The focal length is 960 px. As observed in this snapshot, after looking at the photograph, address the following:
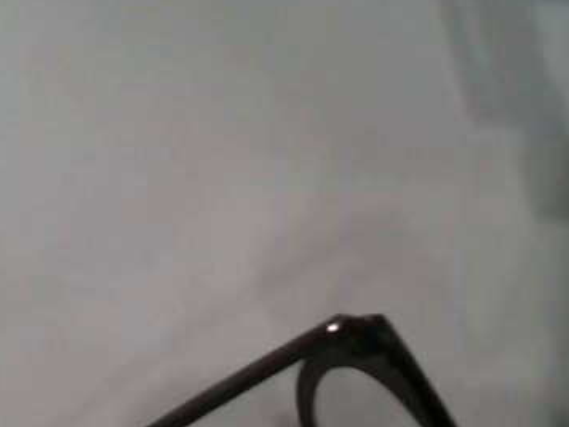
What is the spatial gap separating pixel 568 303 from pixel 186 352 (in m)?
0.094

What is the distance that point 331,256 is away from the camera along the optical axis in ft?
0.670

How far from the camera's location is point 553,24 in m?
0.243

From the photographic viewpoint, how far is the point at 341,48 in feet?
0.713

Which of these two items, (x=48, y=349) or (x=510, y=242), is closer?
(x=48, y=349)

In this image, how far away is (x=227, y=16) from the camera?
0.680 feet

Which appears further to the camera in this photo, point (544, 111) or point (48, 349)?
point (544, 111)

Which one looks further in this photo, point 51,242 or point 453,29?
point 453,29

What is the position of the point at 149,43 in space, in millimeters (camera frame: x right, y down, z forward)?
(-28, -35, 198)

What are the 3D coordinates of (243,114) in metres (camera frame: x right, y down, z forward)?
(-0.009, -0.021, 0.204)

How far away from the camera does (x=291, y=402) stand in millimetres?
196

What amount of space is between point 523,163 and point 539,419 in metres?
0.059

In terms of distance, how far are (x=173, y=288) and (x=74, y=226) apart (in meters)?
0.023

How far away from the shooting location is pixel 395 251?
0.211m

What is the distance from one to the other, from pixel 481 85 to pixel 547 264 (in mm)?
44

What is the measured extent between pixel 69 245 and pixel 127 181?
17 millimetres

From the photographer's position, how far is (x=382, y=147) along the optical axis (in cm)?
21.6

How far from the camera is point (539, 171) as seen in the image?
0.232 meters

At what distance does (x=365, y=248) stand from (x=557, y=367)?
0.055 metres

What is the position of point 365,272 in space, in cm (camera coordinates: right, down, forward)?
(1.7, 1.3, 20.6)

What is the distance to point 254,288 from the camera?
196 millimetres
